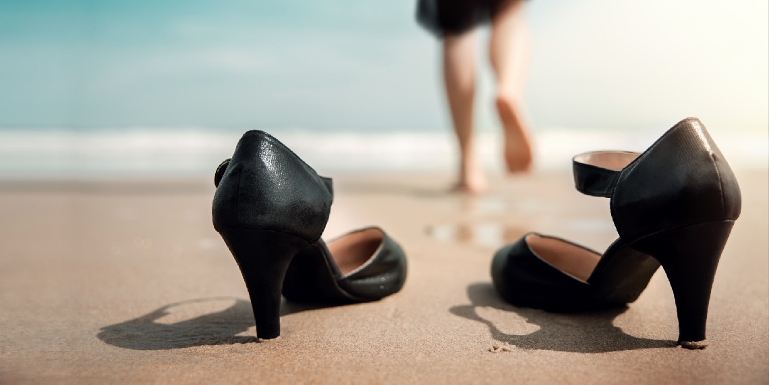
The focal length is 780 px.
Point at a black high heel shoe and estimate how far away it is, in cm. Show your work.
Pixel: (651, 231)
Endpoints: (512, 302), (734, 175)
Apparent span = √((734 - 512)² + (302 - 175)²) = 256 px
Real span ≈ 18.5 cm
Distance = focal length · real span / apparent span = 780 · 18.5 / 256 = 56.4 cm
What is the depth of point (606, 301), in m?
0.647
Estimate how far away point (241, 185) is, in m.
0.571
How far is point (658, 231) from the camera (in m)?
0.555
